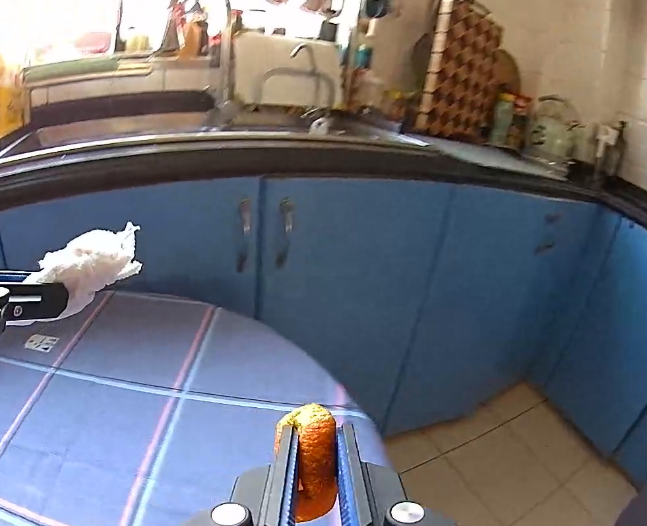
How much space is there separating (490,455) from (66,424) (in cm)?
115.8

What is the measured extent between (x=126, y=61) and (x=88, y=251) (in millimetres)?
732

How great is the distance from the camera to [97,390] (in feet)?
1.129

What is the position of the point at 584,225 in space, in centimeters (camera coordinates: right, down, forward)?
(79.9, -15.0, 106.4)

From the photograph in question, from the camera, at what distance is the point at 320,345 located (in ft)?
2.512

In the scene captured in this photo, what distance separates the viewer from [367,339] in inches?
32.54

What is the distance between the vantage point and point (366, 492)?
0.080 m

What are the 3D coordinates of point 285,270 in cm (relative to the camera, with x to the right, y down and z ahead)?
(-6.0, 1.2, 65.3)

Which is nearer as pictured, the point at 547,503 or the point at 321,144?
the point at 321,144

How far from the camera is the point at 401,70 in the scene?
1.168 metres

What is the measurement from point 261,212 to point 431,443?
0.883 metres

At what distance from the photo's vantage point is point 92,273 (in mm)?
189

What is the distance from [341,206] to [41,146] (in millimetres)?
693

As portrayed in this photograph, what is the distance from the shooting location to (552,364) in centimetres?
127.4

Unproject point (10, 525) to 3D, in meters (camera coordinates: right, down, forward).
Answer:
(-0.246, 0.188, 0.193)

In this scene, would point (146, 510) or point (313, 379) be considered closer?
point (146, 510)

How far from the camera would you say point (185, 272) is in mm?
568

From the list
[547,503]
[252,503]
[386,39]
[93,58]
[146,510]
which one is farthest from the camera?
[386,39]

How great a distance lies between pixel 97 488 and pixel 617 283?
1.368m

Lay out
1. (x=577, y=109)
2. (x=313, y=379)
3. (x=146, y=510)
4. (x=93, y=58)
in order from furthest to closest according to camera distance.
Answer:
(x=577, y=109)
(x=93, y=58)
(x=313, y=379)
(x=146, y=510)

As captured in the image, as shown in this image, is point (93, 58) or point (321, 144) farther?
point (93, 58)

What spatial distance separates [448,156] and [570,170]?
3.143ft

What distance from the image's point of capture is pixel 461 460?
103.4 cm
